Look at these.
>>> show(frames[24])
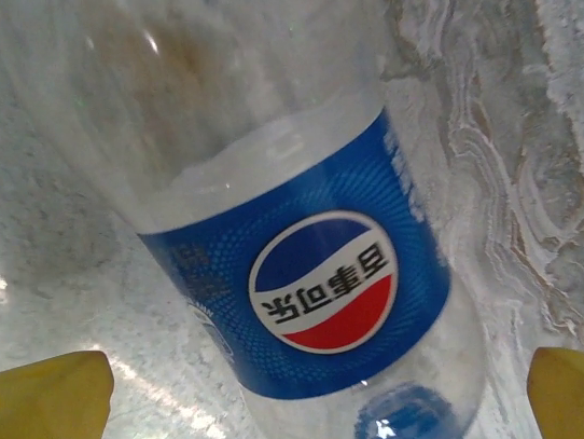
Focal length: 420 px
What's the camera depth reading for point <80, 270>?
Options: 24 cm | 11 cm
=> 11 cm
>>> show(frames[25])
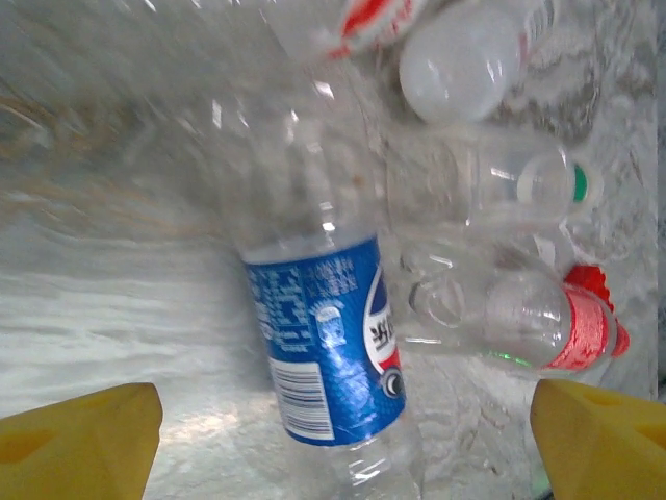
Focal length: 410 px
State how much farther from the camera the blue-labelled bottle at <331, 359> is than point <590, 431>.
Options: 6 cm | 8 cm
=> 8 cm
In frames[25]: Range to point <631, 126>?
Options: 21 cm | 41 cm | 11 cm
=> 41 cm
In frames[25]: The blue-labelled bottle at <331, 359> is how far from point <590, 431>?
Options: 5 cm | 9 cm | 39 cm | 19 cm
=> 9 cm
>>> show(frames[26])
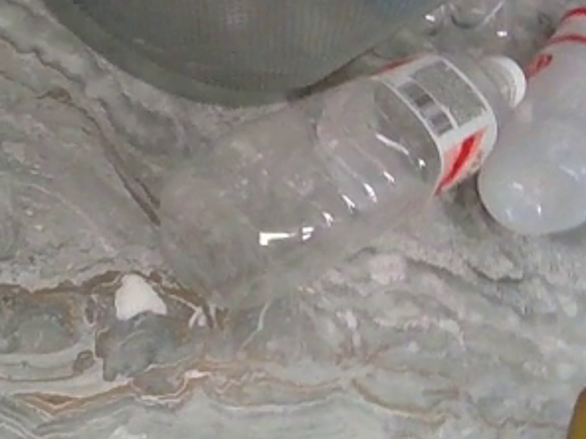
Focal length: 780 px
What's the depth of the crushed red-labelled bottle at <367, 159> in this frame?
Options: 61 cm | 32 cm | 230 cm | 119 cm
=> 32 cm
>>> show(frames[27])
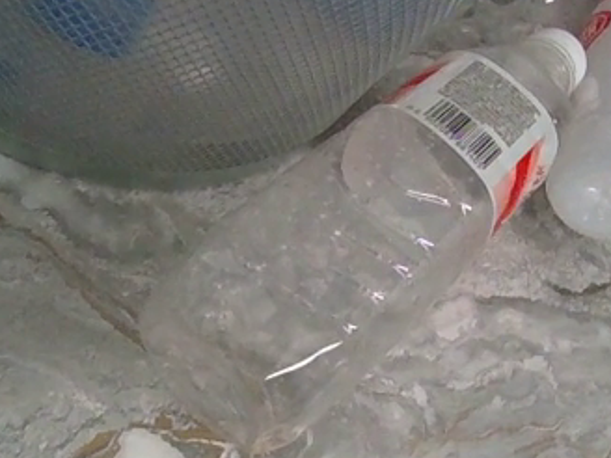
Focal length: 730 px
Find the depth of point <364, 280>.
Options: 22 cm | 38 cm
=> 22 cm
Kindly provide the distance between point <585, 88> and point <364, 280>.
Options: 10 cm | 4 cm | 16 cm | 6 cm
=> 16 cm
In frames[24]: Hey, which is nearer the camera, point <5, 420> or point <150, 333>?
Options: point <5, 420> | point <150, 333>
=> point <5, 420>
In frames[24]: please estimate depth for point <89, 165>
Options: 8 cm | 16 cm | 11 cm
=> 11 cm
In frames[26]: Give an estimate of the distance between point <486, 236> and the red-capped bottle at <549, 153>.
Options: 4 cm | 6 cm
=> 6 cm
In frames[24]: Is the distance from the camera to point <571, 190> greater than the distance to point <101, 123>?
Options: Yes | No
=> Yes
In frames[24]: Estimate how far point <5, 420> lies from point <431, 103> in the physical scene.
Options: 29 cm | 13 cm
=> 13 cm
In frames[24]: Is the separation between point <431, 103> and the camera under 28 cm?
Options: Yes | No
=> Yes
